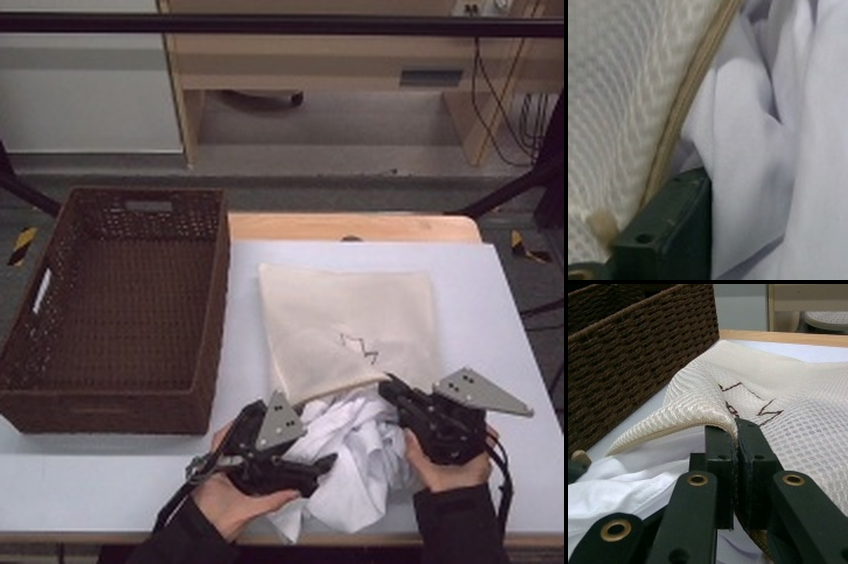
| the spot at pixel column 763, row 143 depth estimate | 3.5 inches |
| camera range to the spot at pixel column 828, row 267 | 2.7 inches |
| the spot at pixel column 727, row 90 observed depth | 3.8 inches |
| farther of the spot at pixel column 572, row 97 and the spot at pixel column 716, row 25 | The spot at pixel column 572, row 97 |
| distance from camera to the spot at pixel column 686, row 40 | 3.6 inches |
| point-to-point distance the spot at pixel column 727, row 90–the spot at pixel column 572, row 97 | 2.1 inches |
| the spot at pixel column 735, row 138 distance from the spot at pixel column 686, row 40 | 0.9 inches |
